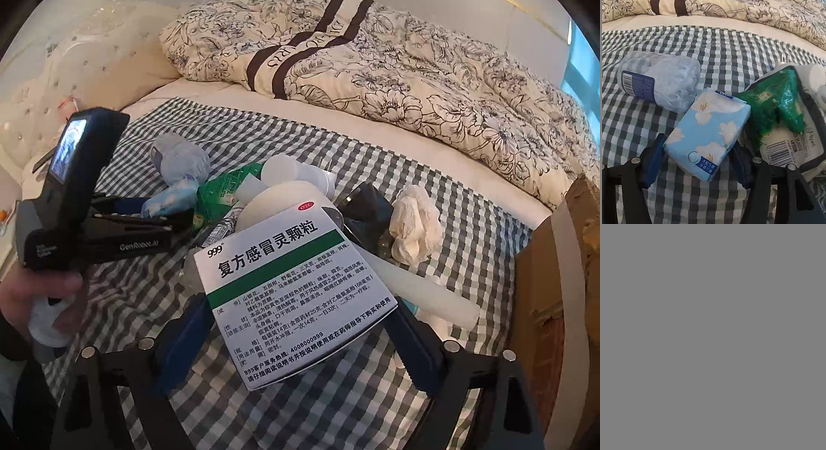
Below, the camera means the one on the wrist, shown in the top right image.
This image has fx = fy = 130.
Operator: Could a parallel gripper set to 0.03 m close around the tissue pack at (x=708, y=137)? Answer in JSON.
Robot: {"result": false}
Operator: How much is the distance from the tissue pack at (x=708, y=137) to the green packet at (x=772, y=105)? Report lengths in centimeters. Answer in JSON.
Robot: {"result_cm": 6.1}
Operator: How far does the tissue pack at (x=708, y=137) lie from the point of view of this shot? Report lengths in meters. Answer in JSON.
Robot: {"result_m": 0.091}
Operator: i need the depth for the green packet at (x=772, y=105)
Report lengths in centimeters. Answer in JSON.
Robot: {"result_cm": 9.2}
